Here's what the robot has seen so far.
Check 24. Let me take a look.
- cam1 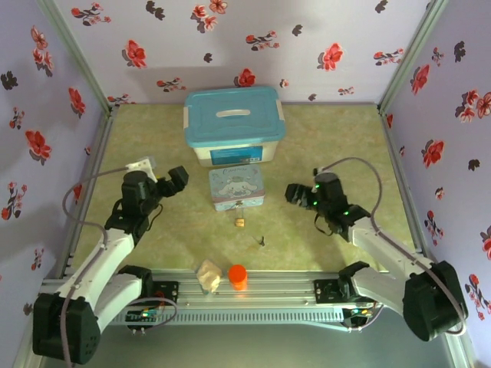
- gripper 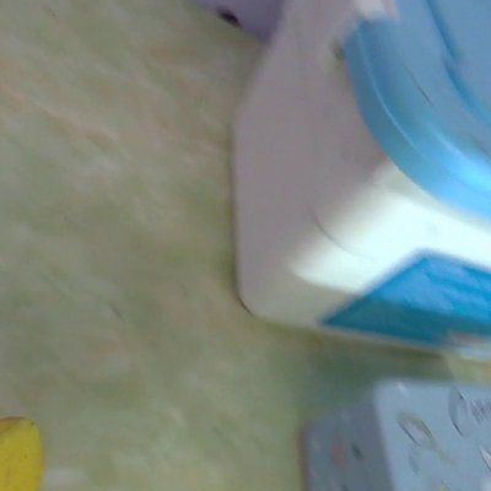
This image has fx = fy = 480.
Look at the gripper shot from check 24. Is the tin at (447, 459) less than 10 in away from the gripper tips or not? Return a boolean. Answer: true
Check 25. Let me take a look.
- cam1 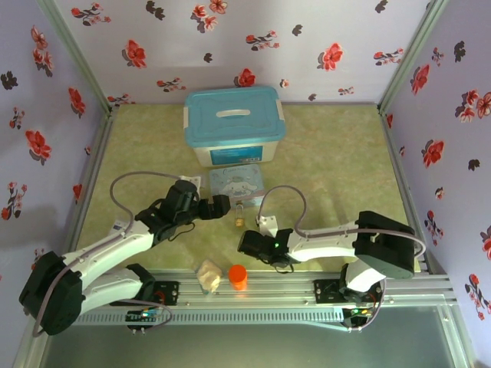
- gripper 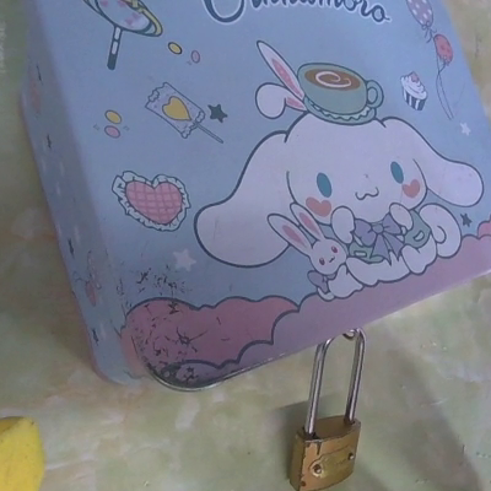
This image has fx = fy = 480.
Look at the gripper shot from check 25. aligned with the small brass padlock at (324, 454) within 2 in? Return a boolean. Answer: false
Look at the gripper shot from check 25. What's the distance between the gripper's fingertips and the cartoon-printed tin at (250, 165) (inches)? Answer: 3.0 in
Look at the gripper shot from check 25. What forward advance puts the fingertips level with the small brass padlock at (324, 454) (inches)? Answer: 2.5 in
